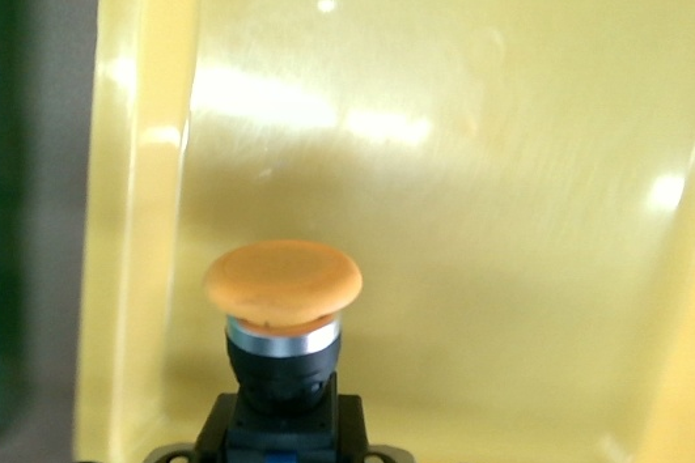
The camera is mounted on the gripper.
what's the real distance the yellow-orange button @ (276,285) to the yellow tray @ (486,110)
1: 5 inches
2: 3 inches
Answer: 1
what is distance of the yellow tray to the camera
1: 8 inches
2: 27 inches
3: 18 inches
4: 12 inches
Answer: 1
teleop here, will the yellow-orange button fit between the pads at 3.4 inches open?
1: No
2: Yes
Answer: 2
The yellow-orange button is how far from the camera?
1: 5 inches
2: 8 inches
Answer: 1
